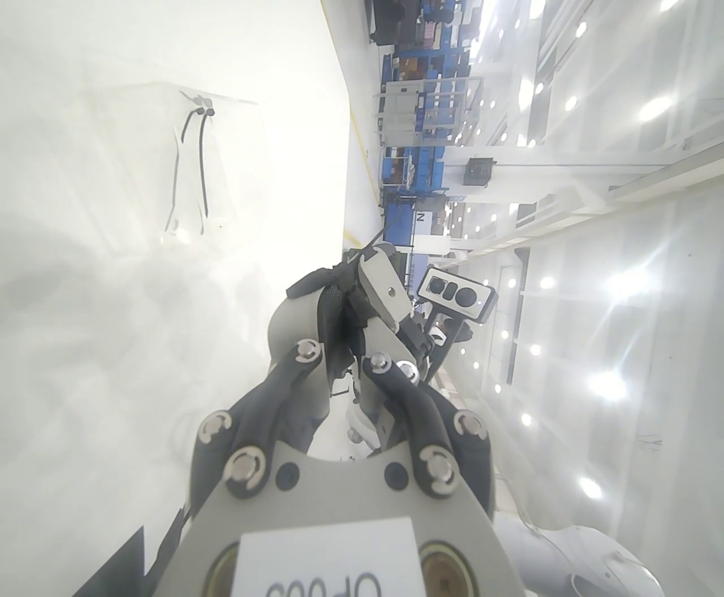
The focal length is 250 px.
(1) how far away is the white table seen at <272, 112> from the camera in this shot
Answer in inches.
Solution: 12
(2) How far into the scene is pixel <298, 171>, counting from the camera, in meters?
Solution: 0.38
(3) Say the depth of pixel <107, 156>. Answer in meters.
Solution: 0.14
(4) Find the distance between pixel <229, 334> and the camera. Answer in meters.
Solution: 0.25
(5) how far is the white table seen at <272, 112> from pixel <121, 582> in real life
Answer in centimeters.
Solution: 43
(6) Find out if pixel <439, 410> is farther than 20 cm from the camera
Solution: no
